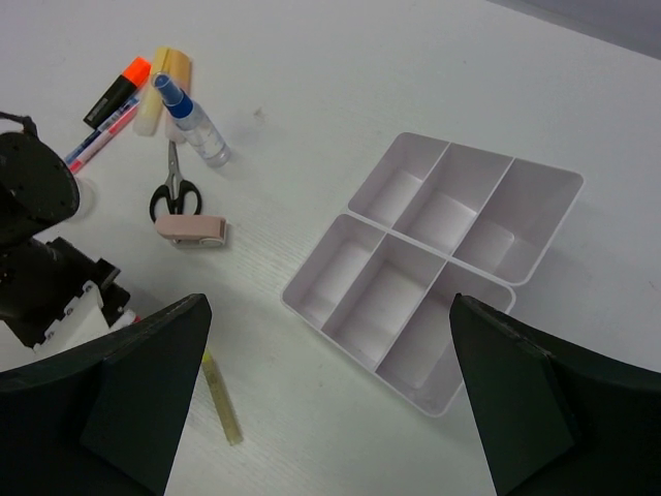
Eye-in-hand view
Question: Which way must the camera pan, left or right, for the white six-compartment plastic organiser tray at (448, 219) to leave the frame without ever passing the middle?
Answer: Left

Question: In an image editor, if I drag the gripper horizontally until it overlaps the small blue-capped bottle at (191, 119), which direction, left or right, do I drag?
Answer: Left

